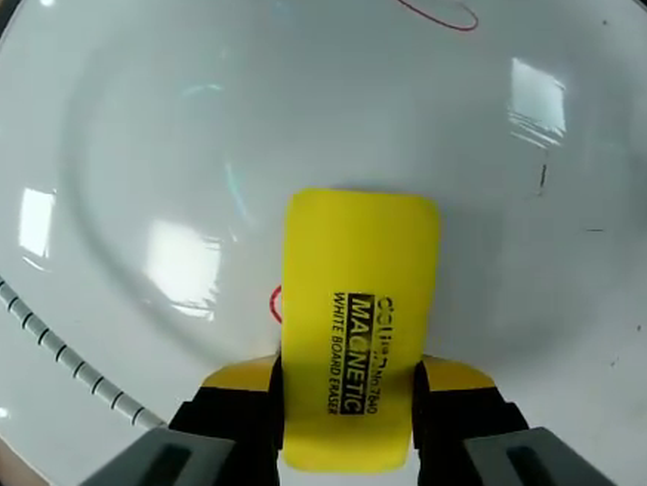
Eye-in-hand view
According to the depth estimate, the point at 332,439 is 91 mm from the camera.
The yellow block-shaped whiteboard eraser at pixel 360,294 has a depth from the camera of 88 mm.
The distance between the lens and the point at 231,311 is 124 mm.
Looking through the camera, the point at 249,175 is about 122 mm away.
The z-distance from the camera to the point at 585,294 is 121 mm.
